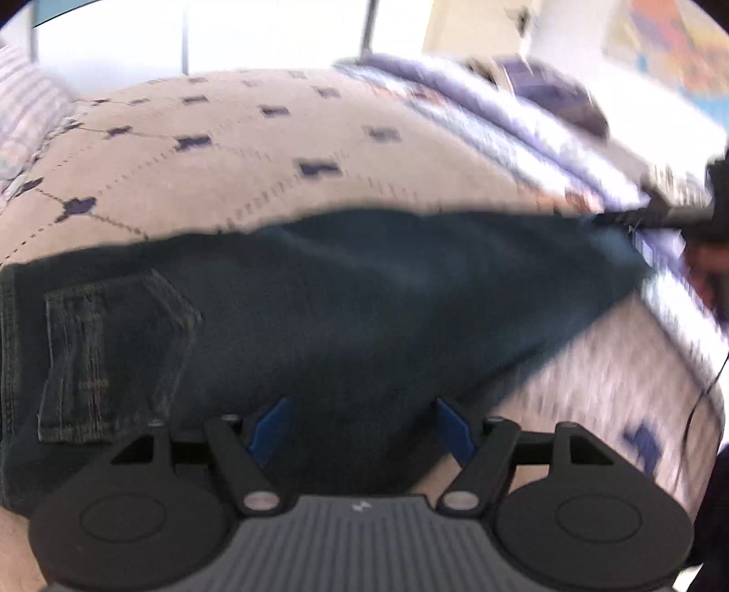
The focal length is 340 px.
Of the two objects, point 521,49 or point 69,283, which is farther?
point 521,49

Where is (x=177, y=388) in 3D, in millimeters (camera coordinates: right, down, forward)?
(-100, 37, 165)

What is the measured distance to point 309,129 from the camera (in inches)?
19.26

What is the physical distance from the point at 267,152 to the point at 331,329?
324 mm

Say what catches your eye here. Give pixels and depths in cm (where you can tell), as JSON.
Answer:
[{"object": "lilac patterned blanket", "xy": [500, 113], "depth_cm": 67.7}, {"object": "stitched back pocket", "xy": [113, 354], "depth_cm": 16.2}, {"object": "striped pillow", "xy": [28, 104]}]

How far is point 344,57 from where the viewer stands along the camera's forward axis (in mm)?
1351

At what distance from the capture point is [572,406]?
0.21m

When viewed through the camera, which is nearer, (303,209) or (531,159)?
(303,209)

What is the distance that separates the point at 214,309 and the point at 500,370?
192 mm

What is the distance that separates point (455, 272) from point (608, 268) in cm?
23.0

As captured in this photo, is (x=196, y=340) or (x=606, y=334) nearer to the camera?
(x=196, y=340)

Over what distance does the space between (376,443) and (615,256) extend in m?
0.40

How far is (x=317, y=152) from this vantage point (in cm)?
42.4

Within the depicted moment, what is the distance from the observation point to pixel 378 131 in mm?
522

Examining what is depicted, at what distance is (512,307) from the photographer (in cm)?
25.2

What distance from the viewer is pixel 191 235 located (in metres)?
0.22

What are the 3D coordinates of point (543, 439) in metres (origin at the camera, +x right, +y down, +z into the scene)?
(0.054, 0.035, 0.085)

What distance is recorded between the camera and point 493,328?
235 millimetres
